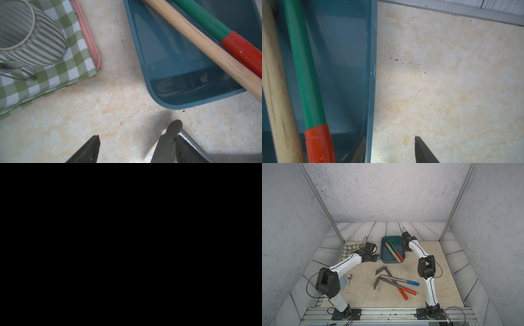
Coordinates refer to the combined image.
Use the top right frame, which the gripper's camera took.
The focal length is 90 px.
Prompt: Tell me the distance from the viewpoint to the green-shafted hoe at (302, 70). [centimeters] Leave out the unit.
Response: 12.2

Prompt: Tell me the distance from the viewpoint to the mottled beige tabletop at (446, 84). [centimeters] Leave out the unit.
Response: 21.2

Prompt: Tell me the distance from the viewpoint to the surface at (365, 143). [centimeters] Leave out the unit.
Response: 8.5

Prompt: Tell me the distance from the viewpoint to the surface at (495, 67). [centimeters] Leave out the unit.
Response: 22.6

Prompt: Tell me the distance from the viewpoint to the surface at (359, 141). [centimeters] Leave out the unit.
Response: 8.4

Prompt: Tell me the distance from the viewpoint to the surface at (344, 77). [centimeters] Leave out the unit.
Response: 18.3

